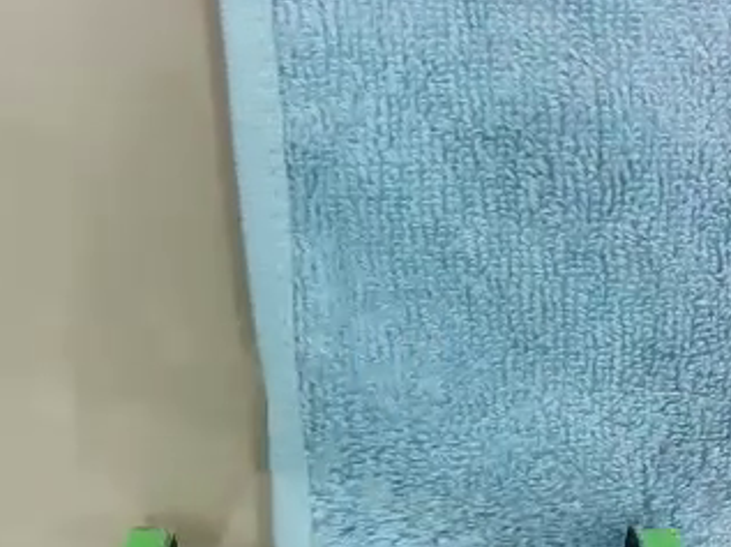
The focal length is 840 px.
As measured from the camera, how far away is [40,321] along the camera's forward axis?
135 mm

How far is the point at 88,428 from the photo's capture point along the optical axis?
0.460 feet

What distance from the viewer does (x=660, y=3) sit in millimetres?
124

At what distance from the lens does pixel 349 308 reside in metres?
0.135

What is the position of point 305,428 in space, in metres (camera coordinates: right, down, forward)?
(-0.010, 0.026, 0.140)

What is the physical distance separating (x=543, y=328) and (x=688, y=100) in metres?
0.045

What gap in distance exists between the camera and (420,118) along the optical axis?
0.421ft

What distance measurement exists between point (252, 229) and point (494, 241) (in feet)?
0.126

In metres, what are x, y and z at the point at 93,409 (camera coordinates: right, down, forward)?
(-0.047, 0.023, 0.139)

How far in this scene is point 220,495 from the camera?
0.472 ft

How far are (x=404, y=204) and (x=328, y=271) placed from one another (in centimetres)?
1.6

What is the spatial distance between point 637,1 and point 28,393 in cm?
12.1

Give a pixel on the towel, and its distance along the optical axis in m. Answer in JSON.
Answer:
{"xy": [644, 165], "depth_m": 0.130}

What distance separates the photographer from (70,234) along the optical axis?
13.2cm

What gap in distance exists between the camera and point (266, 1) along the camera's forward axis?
0.404 feet
